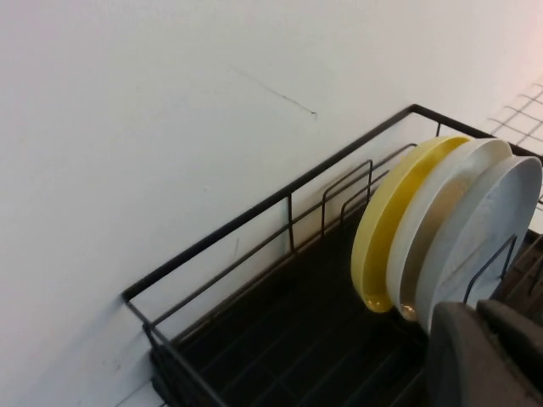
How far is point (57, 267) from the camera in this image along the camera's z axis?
34.8 centimetres

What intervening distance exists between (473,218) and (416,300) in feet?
0.28

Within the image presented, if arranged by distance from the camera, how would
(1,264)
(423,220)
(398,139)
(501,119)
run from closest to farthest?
(1,264), (423,220), (398,139), (501,119)

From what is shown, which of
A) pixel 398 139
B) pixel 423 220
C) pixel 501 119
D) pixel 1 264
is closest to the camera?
pixel 1 264

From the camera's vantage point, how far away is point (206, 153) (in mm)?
403

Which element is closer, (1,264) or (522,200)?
(1,264)

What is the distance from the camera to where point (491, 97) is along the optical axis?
0.77 meters

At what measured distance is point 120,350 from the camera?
43.1 centimetres

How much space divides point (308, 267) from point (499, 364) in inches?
18.95

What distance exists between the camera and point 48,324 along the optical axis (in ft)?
1.20

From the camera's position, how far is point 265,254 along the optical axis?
53.6 centimetres

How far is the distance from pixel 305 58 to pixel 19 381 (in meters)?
0.33

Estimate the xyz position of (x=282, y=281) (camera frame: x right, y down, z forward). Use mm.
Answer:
(9, 79, 552)

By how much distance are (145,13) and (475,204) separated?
0.28 m

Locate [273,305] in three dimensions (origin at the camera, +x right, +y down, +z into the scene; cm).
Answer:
(0.0, 10.0, 52.9)

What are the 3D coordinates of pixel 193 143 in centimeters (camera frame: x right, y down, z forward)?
(-6.0, -4.9, 38.8)

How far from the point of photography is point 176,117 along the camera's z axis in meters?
0.36

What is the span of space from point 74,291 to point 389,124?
0.38 metres

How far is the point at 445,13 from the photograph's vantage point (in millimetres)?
566

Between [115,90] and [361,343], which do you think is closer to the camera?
[115,90]

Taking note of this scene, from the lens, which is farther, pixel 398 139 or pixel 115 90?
pixel 398 139

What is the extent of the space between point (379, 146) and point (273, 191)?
0.560ft

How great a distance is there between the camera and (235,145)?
422mm
